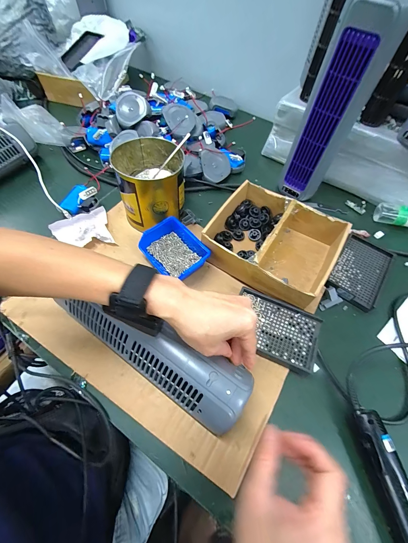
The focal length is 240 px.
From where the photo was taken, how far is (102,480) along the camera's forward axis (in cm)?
33.3

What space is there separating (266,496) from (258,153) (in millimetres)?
664

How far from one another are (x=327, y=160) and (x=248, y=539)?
0.547 meters

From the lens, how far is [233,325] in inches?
9.40

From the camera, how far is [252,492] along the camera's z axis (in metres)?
0.209

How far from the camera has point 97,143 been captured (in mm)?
550

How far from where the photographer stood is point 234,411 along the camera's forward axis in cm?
26.4

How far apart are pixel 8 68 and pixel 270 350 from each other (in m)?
0.981

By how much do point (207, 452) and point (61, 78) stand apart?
87.1cm

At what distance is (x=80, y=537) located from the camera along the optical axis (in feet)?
0.942

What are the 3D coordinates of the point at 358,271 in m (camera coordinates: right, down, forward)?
(0.283, 0.000, 0.434)

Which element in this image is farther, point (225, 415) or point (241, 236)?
point (241, 236)

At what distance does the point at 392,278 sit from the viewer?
431 mm

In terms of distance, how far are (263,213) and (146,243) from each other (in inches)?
9.19

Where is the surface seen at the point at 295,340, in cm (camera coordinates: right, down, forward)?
(14.0, 10.5, 36.1)

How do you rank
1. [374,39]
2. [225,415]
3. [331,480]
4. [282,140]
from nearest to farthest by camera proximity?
[331,480], [225,415], [374,39], [282,140]

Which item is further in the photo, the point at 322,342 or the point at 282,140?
the point at 282,140

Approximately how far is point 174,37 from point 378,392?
1.005 metres

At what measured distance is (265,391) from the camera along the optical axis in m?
0.336

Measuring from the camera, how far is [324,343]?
0.384m

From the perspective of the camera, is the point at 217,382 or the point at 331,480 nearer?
the point at 331,480

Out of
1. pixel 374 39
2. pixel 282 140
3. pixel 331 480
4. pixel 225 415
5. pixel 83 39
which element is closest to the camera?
pixel 331 480

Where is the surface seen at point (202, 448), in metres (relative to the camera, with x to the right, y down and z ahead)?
(-0.001, 0.227, 0.303)
